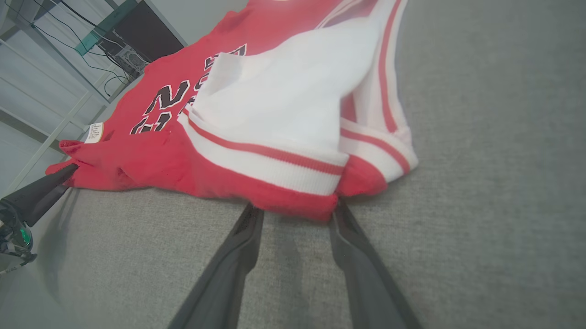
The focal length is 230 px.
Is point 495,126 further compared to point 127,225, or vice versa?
point 127,225

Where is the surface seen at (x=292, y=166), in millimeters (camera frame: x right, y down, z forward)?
(0, 1, 88)

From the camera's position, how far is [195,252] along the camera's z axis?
13.0 cm

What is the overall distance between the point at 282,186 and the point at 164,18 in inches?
33.60

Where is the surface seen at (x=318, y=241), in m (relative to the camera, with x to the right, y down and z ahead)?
(0.011, 0.033, 0.093)

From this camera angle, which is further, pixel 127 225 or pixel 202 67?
pixel 202 67

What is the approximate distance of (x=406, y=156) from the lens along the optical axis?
0.088 meters

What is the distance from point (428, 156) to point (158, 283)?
6.53 inches

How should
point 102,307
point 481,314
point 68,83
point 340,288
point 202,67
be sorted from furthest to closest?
point 68,83 > point 202,67 > point 102,307 > point 340,288 > point 481,314

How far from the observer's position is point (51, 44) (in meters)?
0.930

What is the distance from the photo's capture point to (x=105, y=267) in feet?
0.591

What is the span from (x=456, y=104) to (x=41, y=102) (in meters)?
1.968

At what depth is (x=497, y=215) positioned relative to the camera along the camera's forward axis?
69 mm

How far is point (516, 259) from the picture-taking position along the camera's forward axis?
62mm

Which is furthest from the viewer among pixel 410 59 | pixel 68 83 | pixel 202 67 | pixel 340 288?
pixel 68 83

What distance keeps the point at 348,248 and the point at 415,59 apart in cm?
10.2

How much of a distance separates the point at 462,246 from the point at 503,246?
11 mm

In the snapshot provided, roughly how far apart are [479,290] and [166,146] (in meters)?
0.204

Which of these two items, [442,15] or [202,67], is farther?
[202,67]

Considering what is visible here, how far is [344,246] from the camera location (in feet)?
0.246

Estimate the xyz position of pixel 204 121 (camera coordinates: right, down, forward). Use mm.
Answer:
(-55, -27, 142)

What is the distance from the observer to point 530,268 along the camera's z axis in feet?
0.197

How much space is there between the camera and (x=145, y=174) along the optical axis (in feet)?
0.569
